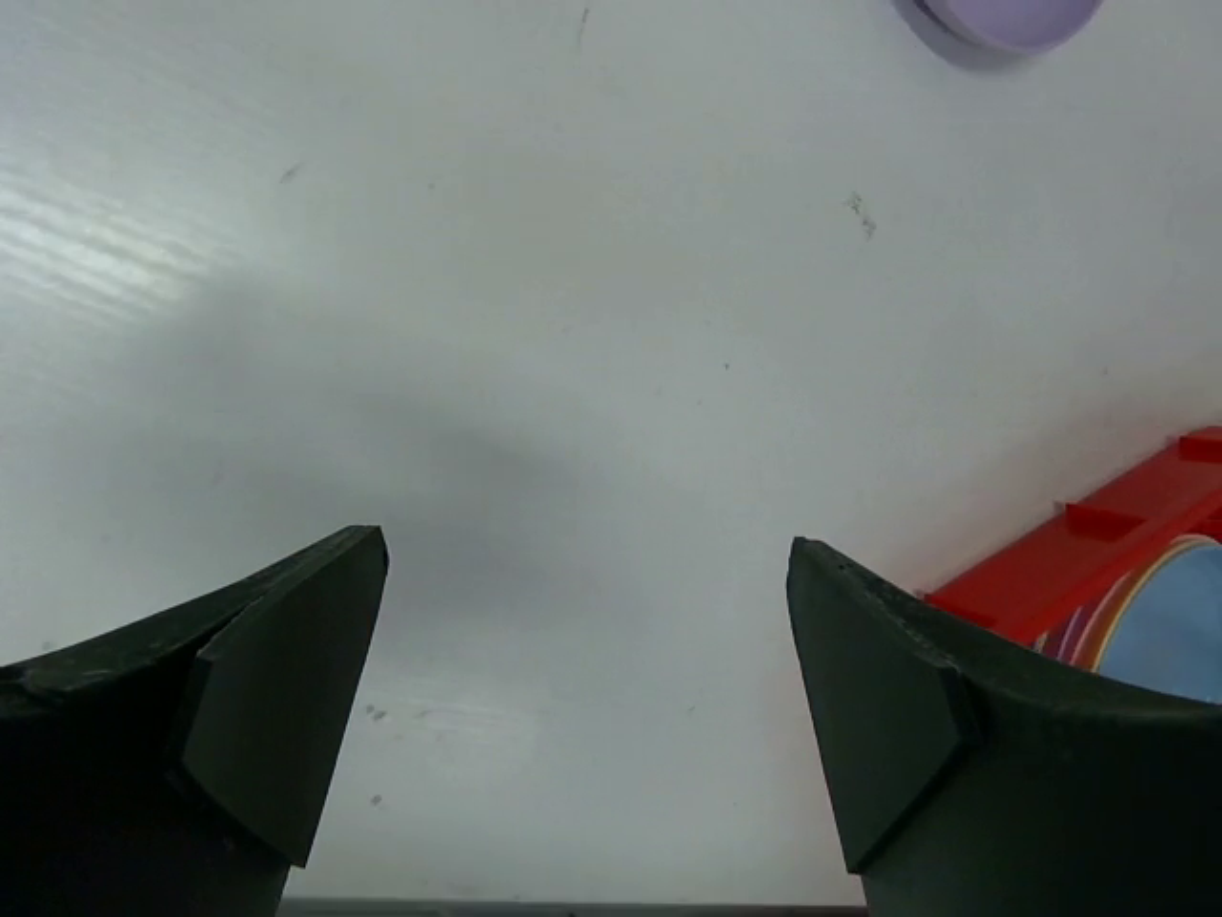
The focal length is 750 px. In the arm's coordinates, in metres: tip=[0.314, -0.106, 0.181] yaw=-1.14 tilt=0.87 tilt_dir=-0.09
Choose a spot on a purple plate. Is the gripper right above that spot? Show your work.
Purple plate: pixel (1020, 27)
Going straight down, the gripper lands at: (380, 450)
Error right in the image ≈ 0.347 m
Error up in the image ≈ 0.216 m
Image right, in the arm's axes = (cos(yaw), sin(yaw)) = (cos(-1.14), sin(-1.14)) = (0.418, -0.909)
Image up, in the arm's axes = (-sin(yaw), cos(yaw)) = (0.909, 0.418)
Move = error right · image right + error up · image up = 0.347 · (0.418, -0.909) + 0.216 · (0.909, 0.418) = (0.341, -0.225) m
Goal = tip + move = (0.314, -0.106) + (0.341, -0.225) = (0.655, -0.331) m
Length of the move = √(0.341² + (-0.225)²) = 0.409 m
Lined up (within 0.02 m)? 0.409 ≥ 0.02, so no
